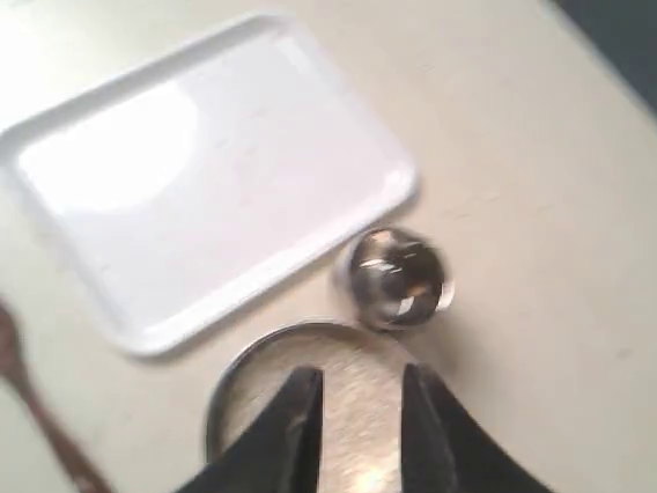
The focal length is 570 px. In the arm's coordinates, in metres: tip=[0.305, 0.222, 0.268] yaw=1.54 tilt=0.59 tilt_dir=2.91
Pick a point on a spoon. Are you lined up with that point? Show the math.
Spoon: at (94, 488)
Where the gripper would land: (304, 390)
Gap right in the image ≈ -0.127 m
Gap up in the image ≈ -0.060 m
Image right, in the arm's axes = (cos(yaw), sin(yaw)) = (cos(1.54), sin(1.54)) = (0.031, 1.000)
Image up, in the arm's axes = (-sin(yaw), cos(yaw)) = (-1.000, 0.031)
Move = gap right × image right + gap up × image up = -0.127 × (0.031, 1.000) + (-0.060) × (-1.000, 0.031) = (0.056, -0.129) m
Target = tip + move = (0.305, 0.222) + (0.056, -0.129) = (0.361, 0.093) m
Length of the move = √(0.056² + (-0.129)²) = 0.141 m
Lined up (within 0.02 m)? 0.141 ≥ 0.02, so no
